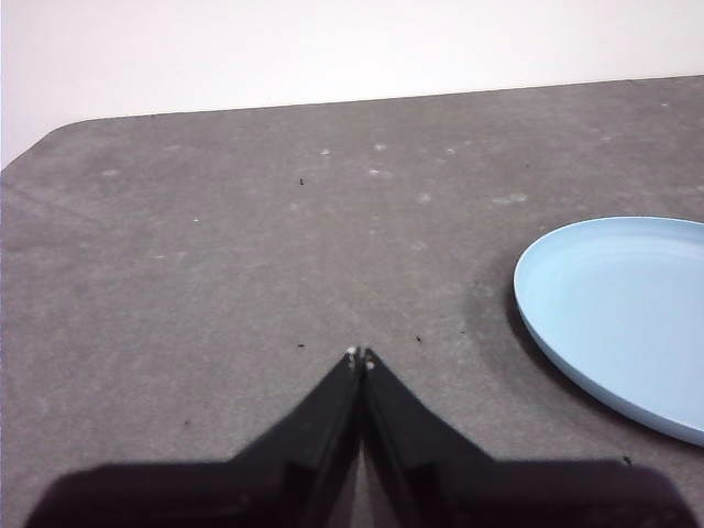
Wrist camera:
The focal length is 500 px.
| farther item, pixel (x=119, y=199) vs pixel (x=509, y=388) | pixel (x=119, y=199) |
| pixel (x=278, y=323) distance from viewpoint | 330 mm |
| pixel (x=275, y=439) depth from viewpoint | 85 mm |
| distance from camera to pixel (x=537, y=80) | 775 mm |
